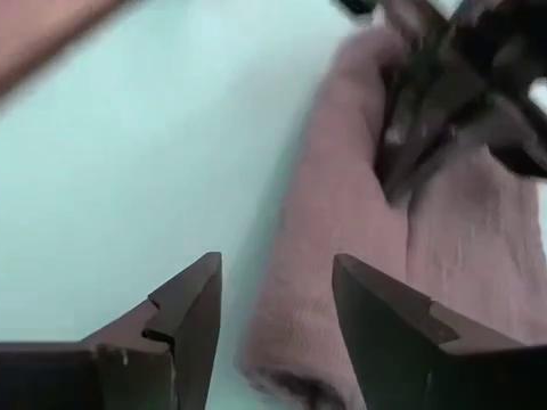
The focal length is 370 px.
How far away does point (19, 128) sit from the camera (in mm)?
180

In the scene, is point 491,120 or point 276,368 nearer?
point 276,368

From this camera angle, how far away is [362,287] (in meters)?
0.09

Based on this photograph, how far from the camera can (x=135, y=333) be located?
0.194 feet

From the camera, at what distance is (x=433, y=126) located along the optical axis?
0.706 ft

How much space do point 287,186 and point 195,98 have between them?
3.23 inches

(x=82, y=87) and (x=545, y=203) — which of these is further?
(x=545, y=203)

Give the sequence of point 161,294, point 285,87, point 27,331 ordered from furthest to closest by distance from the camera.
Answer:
point 285,87
point 27,331
point 161,294

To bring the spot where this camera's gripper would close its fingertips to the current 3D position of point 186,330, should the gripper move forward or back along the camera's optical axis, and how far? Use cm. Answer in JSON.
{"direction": "back", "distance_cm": 4.4}

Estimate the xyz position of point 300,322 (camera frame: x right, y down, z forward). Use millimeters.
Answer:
(11, 48, 153)

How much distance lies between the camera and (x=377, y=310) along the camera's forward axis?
0.259ft

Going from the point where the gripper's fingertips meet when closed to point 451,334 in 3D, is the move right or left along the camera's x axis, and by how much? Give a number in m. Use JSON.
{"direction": "right", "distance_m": 0.029}

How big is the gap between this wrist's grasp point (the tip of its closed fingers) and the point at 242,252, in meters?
0.08

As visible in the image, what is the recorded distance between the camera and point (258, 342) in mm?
150

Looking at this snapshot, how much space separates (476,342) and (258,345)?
102mm

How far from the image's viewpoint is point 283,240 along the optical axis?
0.591 feet

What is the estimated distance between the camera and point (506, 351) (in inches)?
1.94

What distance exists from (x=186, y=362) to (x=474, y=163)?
10.11 inches

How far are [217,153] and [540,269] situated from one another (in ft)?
0.70

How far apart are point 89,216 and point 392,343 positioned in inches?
5.83

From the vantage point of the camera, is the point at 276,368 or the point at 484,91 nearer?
the point at 276,368

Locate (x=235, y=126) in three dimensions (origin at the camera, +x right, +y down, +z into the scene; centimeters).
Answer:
(-2.5, -4.9, 23.3)

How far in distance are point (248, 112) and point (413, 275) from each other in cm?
14.0

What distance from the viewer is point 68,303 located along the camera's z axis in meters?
0.15

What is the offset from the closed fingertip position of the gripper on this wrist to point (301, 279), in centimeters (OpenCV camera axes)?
(1.2, 1.4, 5.6)

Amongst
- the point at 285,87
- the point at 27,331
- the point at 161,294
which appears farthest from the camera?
the point at 285,87

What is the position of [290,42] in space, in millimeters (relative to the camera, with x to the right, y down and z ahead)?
(13, -131, 300)
